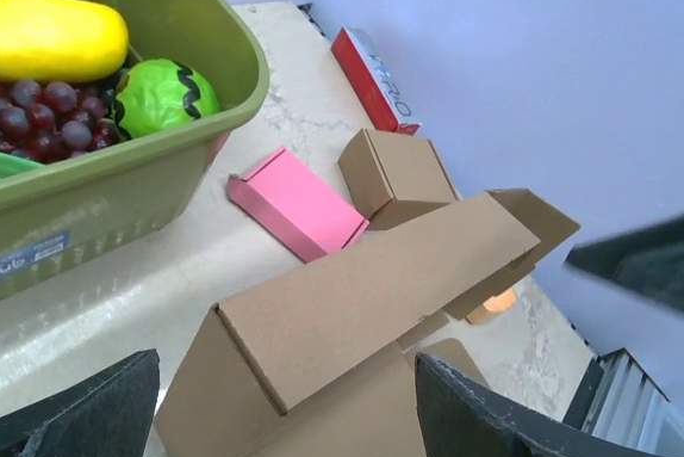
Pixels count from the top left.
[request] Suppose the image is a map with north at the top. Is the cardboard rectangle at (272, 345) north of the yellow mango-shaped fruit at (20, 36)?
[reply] no
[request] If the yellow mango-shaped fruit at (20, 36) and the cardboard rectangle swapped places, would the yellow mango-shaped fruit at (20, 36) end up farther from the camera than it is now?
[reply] no
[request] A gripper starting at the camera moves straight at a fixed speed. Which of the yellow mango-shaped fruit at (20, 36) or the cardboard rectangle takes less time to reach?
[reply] the cardboard rectangle
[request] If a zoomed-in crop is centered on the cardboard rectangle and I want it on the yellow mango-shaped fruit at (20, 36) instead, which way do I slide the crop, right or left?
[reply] left
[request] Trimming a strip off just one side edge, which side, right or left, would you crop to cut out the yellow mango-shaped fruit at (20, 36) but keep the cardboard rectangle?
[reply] left
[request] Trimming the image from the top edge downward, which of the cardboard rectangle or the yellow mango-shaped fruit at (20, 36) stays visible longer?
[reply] the cardboard rectangle
